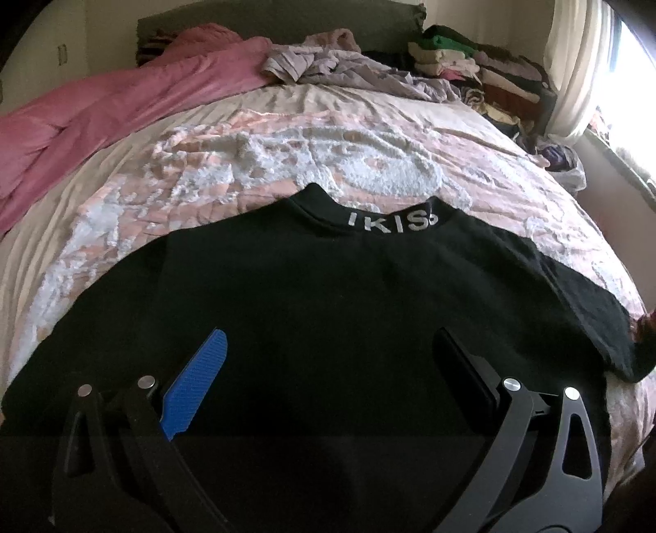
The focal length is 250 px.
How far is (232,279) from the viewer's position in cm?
15.9

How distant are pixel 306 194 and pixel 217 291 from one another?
0.355 feet

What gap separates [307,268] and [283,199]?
0.068m

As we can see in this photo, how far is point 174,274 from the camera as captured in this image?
15.4 centimetres

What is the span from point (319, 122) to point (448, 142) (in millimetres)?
259

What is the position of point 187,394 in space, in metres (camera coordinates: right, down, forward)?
(-0.049, 0.046, 0.070)

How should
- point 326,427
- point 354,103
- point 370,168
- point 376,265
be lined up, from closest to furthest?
point 326,427 < point 376,265 < point 370,168 < point 354,103

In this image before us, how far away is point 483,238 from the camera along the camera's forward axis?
0.697 feet

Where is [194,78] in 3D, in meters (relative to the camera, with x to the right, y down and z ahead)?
(-0.374, -0.516, 0.498)

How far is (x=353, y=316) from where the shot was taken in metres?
0.152

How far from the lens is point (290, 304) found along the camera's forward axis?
15.3cm

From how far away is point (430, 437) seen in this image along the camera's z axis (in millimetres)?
108

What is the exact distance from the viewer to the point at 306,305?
0.153 meters

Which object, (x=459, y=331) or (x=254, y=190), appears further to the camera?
(x=254, y=190)

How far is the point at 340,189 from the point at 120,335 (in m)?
0.236

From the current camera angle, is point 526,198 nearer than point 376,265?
No

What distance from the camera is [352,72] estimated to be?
65.8 cm

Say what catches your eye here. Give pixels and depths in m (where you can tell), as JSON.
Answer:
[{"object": "crumpled lilac garment", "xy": [353, 70], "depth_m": 0.664}, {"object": "curtain", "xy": [578, 74]}, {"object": "bed", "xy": [254, 160], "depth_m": 0.285}, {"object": "pink blanket", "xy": [103, 119]}, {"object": "black shirt", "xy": [328, 295], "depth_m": 0.159}]
